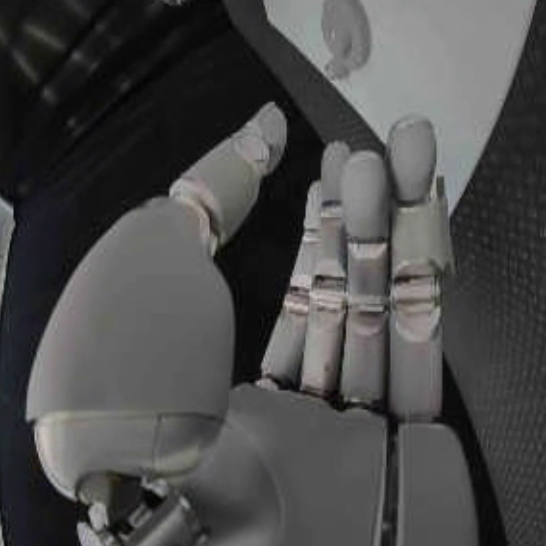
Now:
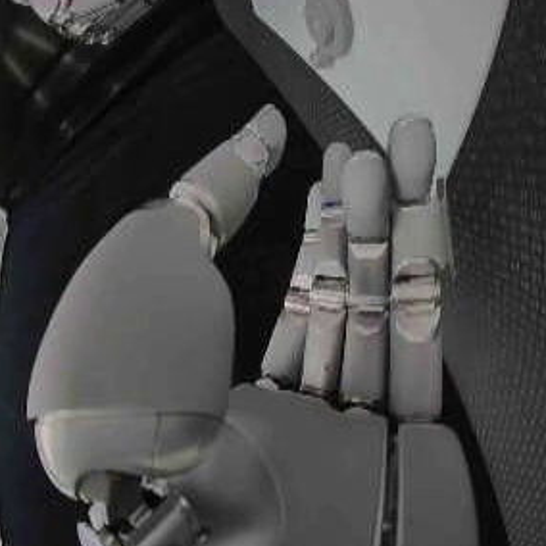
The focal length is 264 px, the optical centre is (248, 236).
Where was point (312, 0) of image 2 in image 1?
[329, 12]
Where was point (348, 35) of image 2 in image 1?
[366, 48]
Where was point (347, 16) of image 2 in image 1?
[365, 29]
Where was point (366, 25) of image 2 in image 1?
[384, 40]
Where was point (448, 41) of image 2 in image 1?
[466, 61]
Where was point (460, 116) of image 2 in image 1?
[474, 134]
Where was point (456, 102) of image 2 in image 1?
[471, 121]
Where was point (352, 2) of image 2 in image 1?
[371, 16]
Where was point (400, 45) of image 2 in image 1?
[418, 61]
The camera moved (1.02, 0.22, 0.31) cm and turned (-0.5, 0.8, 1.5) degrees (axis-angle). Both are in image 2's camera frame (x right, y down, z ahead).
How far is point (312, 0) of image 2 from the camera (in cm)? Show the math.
In image 1: (329, 12)
Lens distortion: too large to triangulate
Depth by eye ≈ 19.5 cm
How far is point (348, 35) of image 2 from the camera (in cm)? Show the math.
In image 1: (366, 48)
Lens distortion: too large to triangulate
Depth by eye ≈ 18.7 cm
